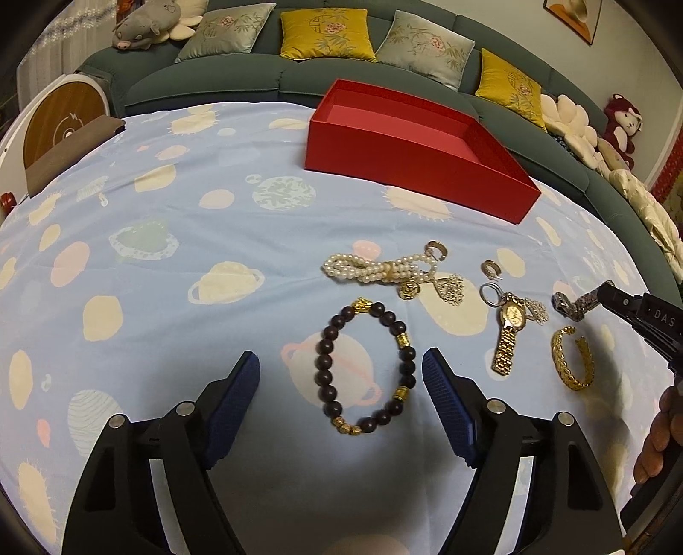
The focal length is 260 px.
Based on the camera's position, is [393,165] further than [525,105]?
No

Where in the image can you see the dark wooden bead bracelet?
(366, 363)

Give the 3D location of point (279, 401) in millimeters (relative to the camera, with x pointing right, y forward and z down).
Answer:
(-30, 114, 54)

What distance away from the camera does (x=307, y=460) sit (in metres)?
0.100

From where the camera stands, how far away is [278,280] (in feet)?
0.503

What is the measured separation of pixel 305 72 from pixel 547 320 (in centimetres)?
94.4

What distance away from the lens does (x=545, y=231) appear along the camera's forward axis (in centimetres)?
25.8

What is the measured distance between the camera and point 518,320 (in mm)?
159

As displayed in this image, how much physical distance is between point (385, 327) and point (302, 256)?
0.223 feet

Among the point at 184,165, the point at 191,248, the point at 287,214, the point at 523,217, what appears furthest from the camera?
the point at 523,217

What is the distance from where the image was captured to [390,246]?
18.6 centimetres

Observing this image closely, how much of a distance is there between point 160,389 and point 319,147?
0.208 meters

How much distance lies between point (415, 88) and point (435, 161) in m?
0.802

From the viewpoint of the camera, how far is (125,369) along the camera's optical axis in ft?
0.334

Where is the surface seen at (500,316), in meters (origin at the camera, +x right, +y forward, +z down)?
(0.112, 0.165, 0.021)

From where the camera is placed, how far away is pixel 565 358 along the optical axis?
0.500ft

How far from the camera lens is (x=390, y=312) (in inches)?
5.81

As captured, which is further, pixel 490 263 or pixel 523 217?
pixel 523 217
